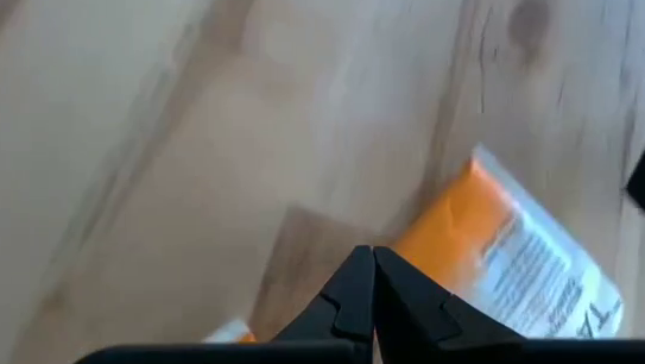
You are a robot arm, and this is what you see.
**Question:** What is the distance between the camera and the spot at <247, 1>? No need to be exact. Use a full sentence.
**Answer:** In this image, the depth of the spot at <247, 1> is roughly 5 inches.

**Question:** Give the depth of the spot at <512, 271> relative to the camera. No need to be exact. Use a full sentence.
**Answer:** From the viewpoint of this photo, the spot at <512, 271> is 5 inches away.

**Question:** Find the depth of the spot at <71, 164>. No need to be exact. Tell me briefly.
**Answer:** The depth at the spot at <71, 164> is 4 inches.

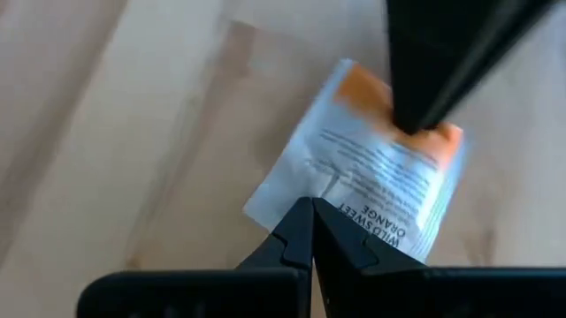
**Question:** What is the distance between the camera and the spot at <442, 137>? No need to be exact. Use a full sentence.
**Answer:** In this image, the depth of the spot at <442, 137> is roughly 4 inches.

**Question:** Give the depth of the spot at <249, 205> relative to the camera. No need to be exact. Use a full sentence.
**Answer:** From the viewpoint of this photo, the spot at <249, 205> is 4 inches away.

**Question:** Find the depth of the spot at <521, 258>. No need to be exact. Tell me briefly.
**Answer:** The depth at the spot at <521, 258> is 5 inches.

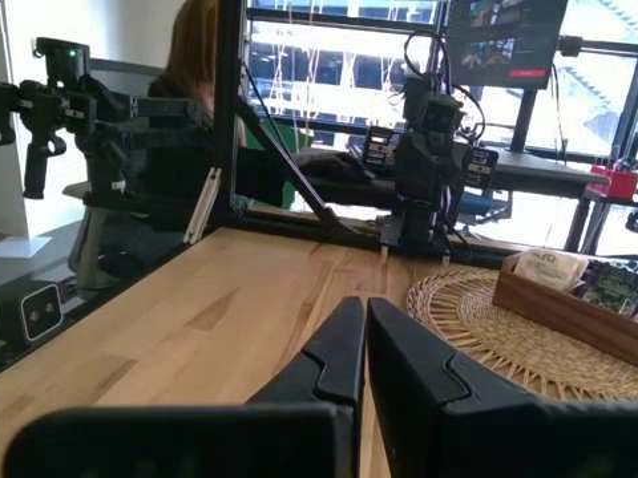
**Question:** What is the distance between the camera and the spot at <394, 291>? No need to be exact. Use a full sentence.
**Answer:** In this image, the depth of the spot at <394, 291> is roughly 24 inches.

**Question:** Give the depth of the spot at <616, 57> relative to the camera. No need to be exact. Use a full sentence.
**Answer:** From the viewpoint of this photo, the spot at <616, 57> is 119 inches away.

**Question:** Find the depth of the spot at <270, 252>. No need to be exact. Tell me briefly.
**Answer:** The depth at the spot at <270, 252> is 28 inches.

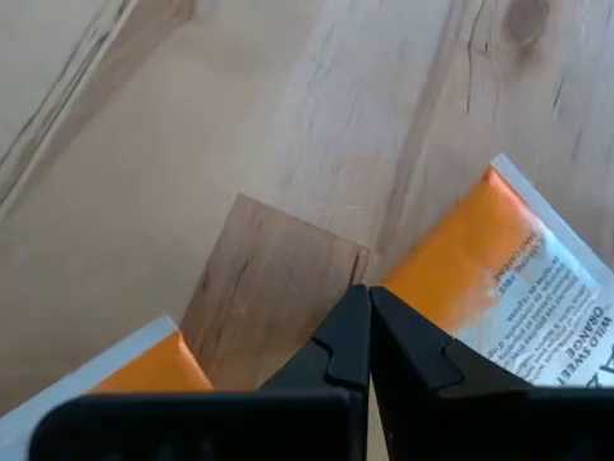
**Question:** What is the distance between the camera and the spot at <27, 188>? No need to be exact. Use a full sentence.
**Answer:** In this image, the depth of the spot at <27, 188> is roughly 3 inches.

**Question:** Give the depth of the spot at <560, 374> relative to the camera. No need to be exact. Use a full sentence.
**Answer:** From the viewpoint of this photo, the spot at <560, 374> is 4 inches away.

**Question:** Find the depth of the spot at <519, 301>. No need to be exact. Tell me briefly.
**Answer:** The depth at the spot at <519, 301> is 4 inches.

